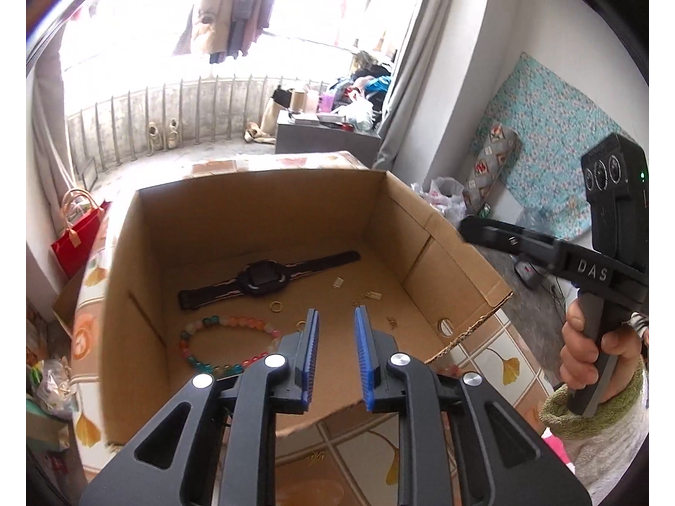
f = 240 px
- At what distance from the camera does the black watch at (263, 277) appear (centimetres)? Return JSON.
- {"result_cm": 25.1}
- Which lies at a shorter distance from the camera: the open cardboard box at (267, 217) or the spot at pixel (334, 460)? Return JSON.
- {"result": "spot at pixel (334, 460)"}
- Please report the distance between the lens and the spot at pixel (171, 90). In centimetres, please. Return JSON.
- {"result_cm": 118.3}
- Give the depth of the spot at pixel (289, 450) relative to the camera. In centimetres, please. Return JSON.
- {"result_cm": 14.5}
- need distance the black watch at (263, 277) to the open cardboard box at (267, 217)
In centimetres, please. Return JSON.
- {"result_cm": 6.9}
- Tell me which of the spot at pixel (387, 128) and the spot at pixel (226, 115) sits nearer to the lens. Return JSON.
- {"result": "spot at pixel (387, 128)"}
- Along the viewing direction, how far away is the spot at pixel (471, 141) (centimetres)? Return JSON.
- {"result_cm": 147.4}
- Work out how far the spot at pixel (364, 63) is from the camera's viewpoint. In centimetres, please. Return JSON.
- {"result_cm": 181.2}
